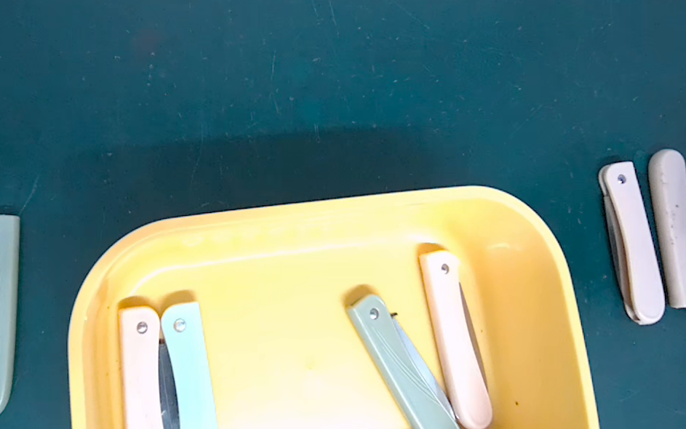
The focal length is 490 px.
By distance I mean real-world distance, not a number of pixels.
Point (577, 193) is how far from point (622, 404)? Approximately 0.126 metres
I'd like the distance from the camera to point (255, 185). Approximately 0.285 metres
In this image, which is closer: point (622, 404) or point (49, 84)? Point (49, 84)
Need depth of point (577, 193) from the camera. Approximately 0.363 metres
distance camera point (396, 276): Approximately 0.305 metres
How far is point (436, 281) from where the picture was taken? Approximately 0.305 metres
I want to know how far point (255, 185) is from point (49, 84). Approximately 0.130 metres
